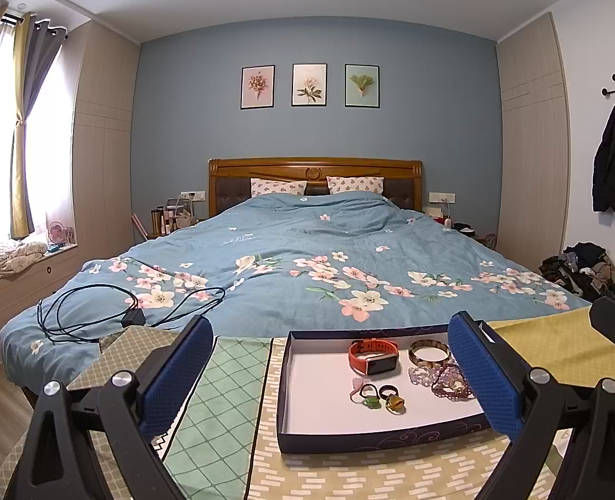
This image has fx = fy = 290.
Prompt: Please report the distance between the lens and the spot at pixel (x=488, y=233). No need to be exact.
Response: 241 centimetres

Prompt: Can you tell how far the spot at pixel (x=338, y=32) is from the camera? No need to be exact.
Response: 205 centimetres

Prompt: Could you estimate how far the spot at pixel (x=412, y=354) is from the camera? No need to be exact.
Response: 36 centimetres

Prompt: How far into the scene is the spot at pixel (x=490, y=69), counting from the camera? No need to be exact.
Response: 199 centimetres

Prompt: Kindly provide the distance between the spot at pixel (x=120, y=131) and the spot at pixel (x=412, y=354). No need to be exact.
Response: 296 centimetres

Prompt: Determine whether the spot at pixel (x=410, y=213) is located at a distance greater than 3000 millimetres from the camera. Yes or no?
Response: no

